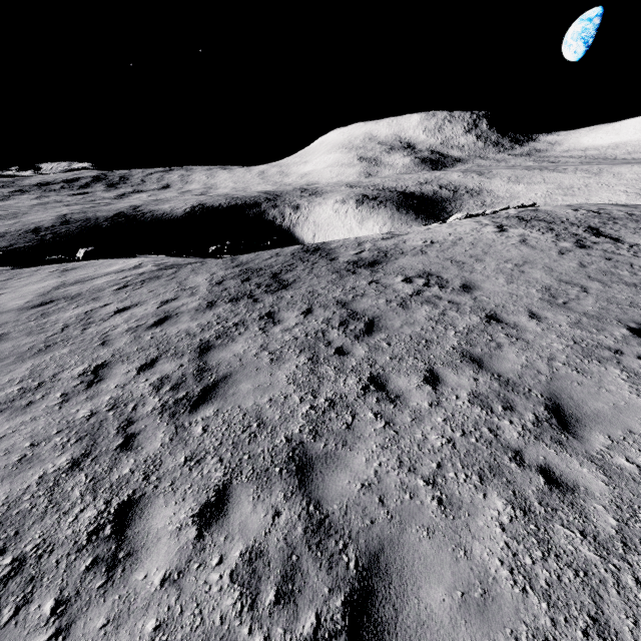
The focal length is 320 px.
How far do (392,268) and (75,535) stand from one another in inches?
444

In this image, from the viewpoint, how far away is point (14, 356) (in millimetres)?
7508

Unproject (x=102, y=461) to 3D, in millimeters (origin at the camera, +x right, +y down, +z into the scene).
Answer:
(-3085, 1993, 4539)

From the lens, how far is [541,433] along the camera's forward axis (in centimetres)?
460

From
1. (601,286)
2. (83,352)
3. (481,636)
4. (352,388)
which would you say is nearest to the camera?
(481,636)

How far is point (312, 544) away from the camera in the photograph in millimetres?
3371

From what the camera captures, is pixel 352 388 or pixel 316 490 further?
pixel 352 388

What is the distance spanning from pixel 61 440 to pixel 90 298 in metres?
7.66

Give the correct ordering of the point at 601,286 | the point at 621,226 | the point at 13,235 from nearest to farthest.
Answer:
the point at 601,286
the point at 621,226
the point at 13,235

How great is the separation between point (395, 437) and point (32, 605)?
424cm

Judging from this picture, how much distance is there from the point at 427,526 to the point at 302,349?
14.0ft

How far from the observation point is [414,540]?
3361 mm

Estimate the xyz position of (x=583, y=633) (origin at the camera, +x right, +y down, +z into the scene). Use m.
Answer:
(2.15, 2.56, 2.62)

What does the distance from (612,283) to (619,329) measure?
3.56 m

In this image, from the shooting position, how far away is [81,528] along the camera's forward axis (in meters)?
3.65

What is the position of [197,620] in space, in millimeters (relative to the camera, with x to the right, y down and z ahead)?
(-1080, 2641, 2822)

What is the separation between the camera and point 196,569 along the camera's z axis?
3193mm

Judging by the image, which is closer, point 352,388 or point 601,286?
point 352,388

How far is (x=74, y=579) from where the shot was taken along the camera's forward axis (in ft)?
10.4

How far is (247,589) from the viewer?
9.92 feet

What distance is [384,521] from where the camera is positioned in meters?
3.57

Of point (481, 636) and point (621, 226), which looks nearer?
point (481, 636)

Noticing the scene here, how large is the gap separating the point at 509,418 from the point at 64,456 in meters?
6.65
